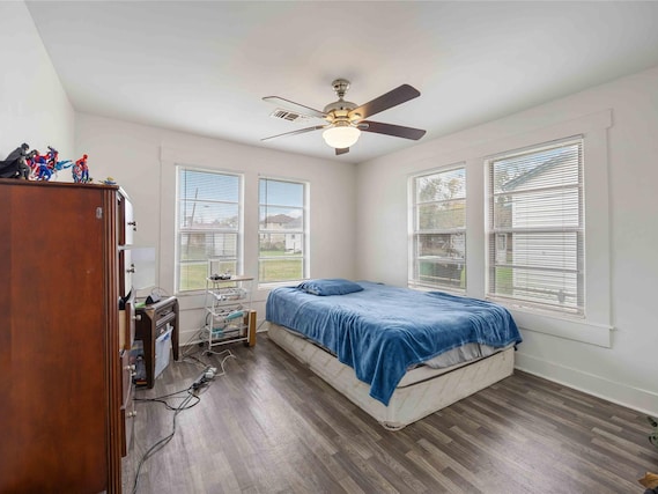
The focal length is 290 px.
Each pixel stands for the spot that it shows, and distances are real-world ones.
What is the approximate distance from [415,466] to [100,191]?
229 cm

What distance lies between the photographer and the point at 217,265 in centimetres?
392

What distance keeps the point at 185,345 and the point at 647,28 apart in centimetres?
501

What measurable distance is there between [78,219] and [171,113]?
2300 millimetres

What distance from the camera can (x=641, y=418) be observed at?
2.32m

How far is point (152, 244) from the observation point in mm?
3486

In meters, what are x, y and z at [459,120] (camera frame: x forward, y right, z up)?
(3.40, 1.49, 1.45)

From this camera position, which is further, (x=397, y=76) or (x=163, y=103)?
(x=163, y=103)

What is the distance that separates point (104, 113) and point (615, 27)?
14.7ft

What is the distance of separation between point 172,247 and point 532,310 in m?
4.18

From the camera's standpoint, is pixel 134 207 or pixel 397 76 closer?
pixel 397 76

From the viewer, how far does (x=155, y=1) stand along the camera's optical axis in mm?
1668

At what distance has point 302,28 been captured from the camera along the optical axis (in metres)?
1.89

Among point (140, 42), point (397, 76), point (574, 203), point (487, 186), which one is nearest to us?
point (140, 42)

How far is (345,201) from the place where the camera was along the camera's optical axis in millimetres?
5173

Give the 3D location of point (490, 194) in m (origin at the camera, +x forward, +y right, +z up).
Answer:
(3.50, 1.90, 0.62)

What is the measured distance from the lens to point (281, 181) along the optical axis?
14.9 feet

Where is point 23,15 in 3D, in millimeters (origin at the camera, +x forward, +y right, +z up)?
(1674, -1805, 1366)

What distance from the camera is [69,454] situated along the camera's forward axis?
1346 mm

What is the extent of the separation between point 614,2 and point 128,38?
120 inches

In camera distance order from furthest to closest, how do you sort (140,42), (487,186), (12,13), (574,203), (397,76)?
(487,186)
(574,203)
(397,76)
(140,42)
(12,13)

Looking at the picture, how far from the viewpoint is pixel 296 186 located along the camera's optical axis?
185 inches

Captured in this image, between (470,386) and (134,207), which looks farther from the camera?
(134,207)
